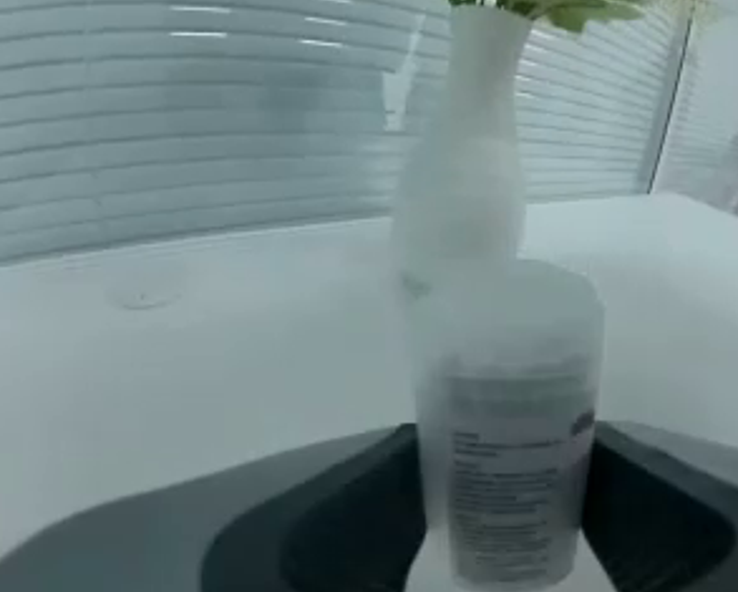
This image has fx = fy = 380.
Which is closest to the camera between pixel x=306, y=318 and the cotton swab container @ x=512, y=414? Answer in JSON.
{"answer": "cotton swab container @ x=512, y=414"}
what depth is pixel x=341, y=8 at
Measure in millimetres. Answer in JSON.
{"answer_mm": 315}
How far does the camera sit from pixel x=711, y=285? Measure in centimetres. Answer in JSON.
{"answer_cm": 29.2}
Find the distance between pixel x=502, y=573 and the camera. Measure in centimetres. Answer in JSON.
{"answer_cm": 6.7}
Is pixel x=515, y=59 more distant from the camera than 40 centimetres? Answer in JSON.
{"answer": false}
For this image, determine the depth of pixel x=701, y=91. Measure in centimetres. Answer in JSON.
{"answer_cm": 56.6}
